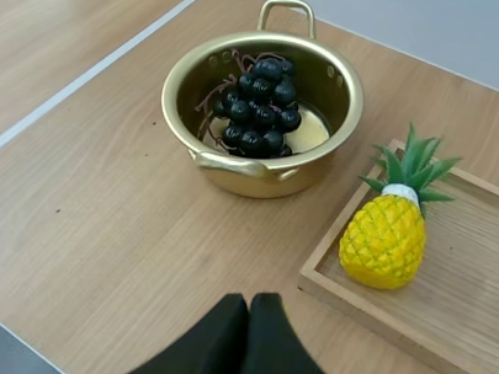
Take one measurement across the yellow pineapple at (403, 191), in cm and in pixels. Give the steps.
Physical size ≈ 12.0 cm
Opposite edges: (359, 282), (430, 138)
Apparent size = √((430 - 359)² + (282 - 138)²) = 161 px
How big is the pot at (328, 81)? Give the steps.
Physical size ≈ 15.8 cm
Opposite edges: (220, 37), (317, 180)
Apparent size = √((317 - 220)² + (180 - 37)²) = 173 px
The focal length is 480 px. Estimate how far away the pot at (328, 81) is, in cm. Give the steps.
Depth = focal length · physical size / apparent size = 480 · 15.8 / 173 = 43.8 cm
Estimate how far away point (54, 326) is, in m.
0.35
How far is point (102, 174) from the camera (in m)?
0.43
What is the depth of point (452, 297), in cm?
36.2
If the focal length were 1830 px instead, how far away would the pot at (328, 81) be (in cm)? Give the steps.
Depth = focal length · physical size / apparent size = 1830 · 15.8 / 173 = 167.1 cm
